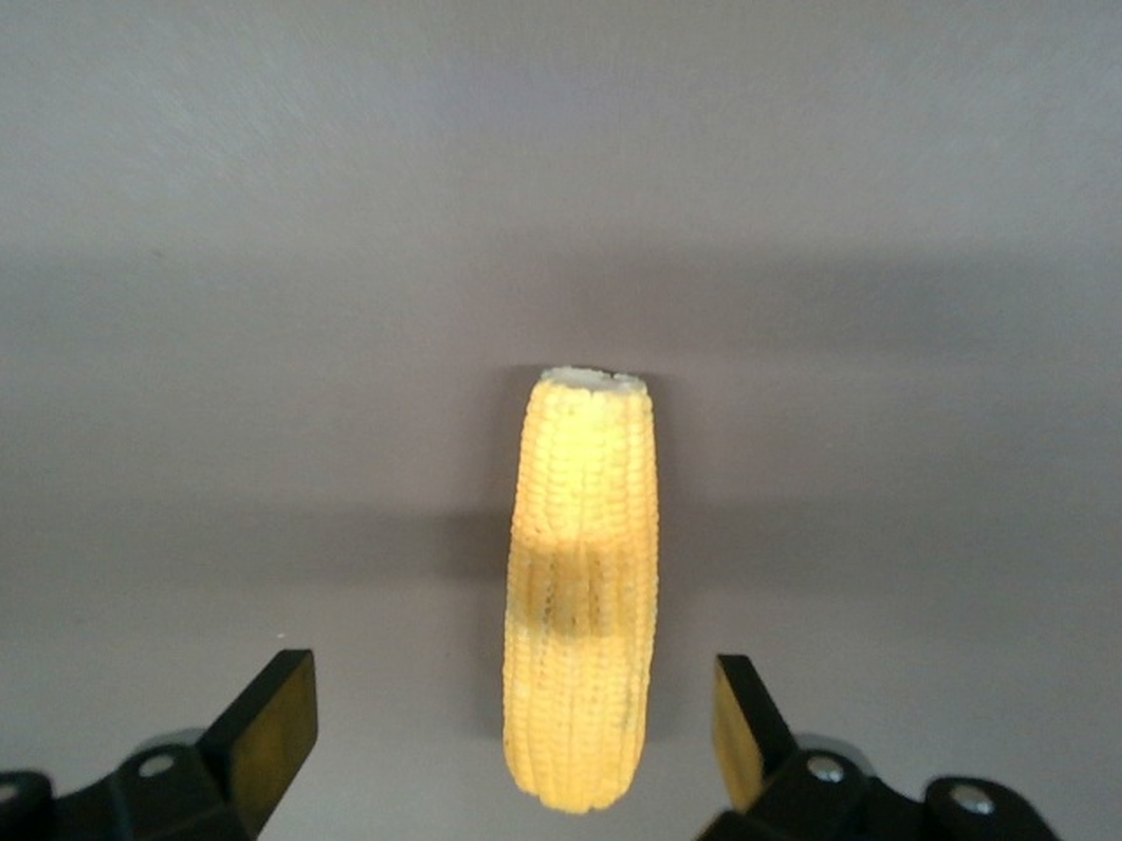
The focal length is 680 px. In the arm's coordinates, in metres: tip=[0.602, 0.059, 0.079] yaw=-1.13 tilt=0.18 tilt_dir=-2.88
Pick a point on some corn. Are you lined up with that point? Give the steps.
Corn: pixel (582, 570)
Going straight down, the gripper lands at: (532, 583)
Gap right in the picture ≈ 0.016 m
Gap up in the picture ≈ 0.006 m
Picture right, in the arm's axes = (cos(yaw), sin(yaw)) = (cos(-1.13), sin(-1.13)) = (0.427, -0.904)
Picture up, in the arm's axes = (-sin(yaw), cos(yaw)) = (0.904, 0.427)
Move = gap right · picture right + gap up · picture up = 0.016 · (0.427, -0.904) + 0.006 · (0.904, 0.427) = (0.012, -0.012) m
New position = tip + move = (0.602, 0.059) + (0.012, -0.012) = (0.614, 0.047) m
Length of the move = √(0.012² + (-0.012)²) = 0.017 m
Lined up (within 0.02 m)? 0.017 < 0.02, so yes
